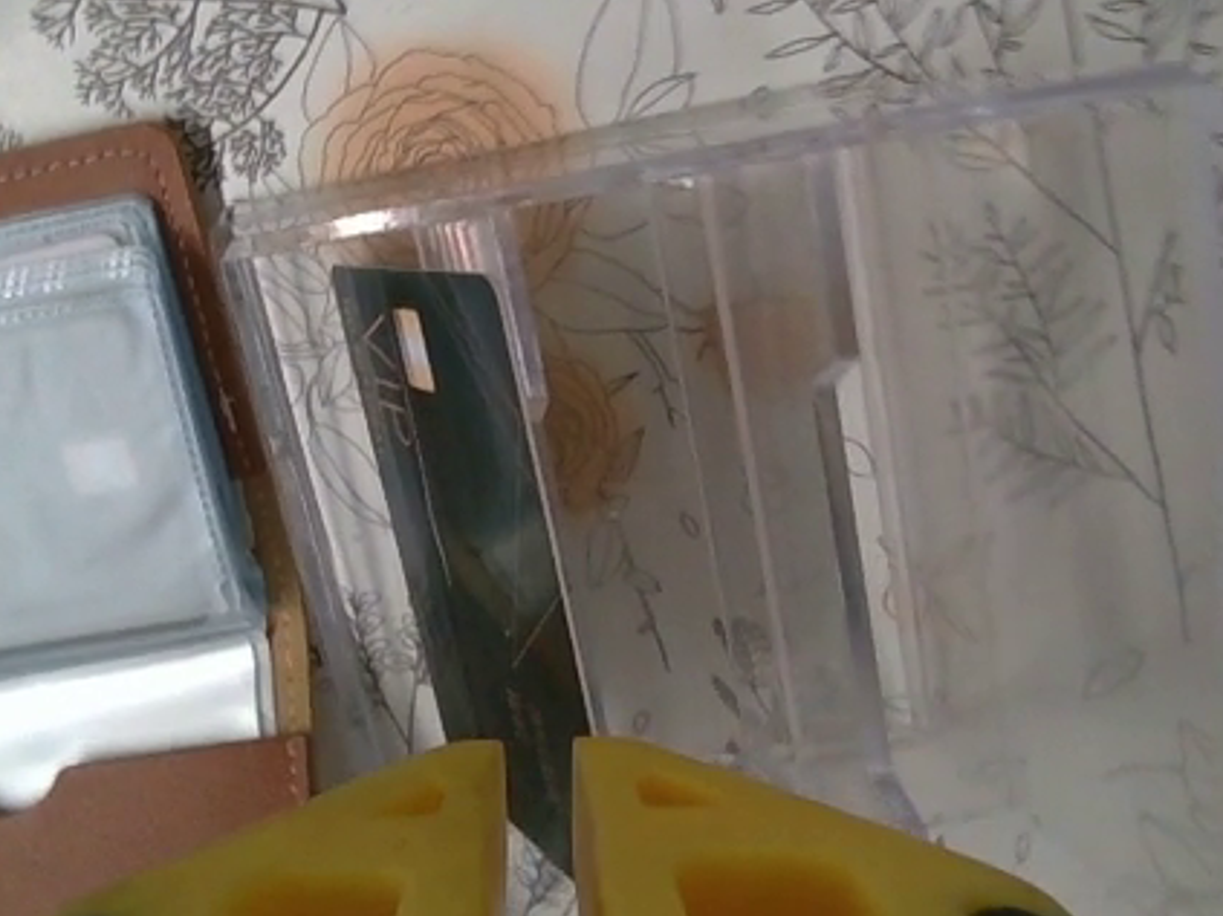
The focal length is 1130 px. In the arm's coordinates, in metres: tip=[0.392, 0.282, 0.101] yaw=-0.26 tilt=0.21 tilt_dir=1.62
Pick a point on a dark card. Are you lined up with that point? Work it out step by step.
Dark card: pixel (423, 330)
Going straight down, the gripper lands at: (567, 457)
Offset right in the picture ≈ -0.016 m
Offset up in the picture ≈ 0.027 m
Picture right, in the arm's axes = (cos(yaw), sin(yaw)) = (cos(-0.26), sin(-0.26)) = (0.966, -0.257)
Picture up, in the arm's axes = (-sin(yaw), cos(yaw)) = (0.257, 0.966)
Move = offset right * picture right + offset up * picture up = -0.016 * (0.966, -0.257) + 0.027 * (0.257, 0.966) = (-0.009, 0.030) m
Target = tip + move = (0.392, 0.282) + (-0.009, 0.030) = (0.383, 0.312) m
Length of the move = sqrt((-0.009)^2 + 0.030^2) = 0.031 m
Lined up (within 0.02 m)? 0.031 >= 0.02, so no
